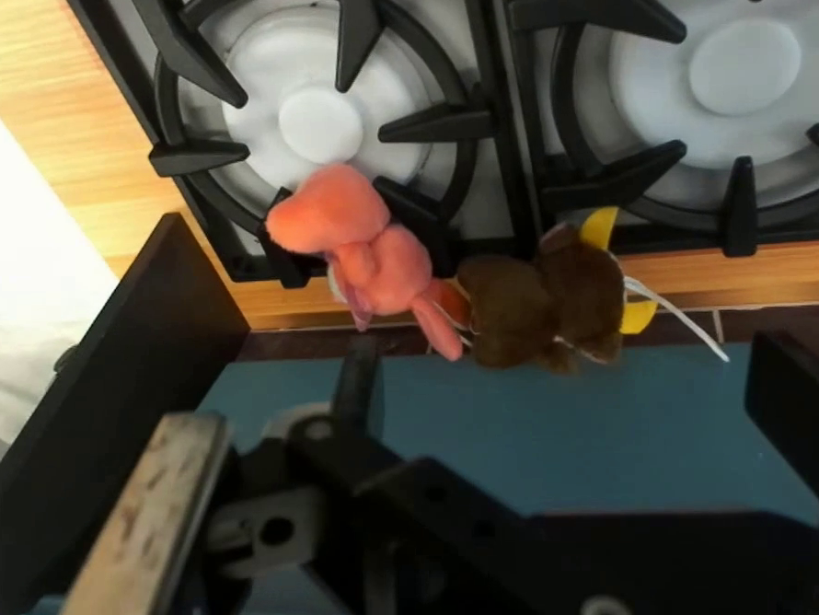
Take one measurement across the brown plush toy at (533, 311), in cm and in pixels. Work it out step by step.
Physical size ≈ 5.8 cm
Endpoints: (473, 334), (623, 279)
Size in the image = sqrt((623 - 473)^2 + (334 - 279)^2) = 160 px
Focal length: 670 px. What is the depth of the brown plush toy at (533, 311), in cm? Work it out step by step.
Depth = focal length * physical size / size in the image = 670 * 5.8 / 160 = 24.3 cm
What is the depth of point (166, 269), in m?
0.30
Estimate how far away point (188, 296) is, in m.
0.32
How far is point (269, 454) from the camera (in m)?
0.11
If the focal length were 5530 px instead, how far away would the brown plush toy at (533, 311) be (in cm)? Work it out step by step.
Depth = focal length * physical size / size in the image = 5530 * 5.8 / 160 = 200.5 cm
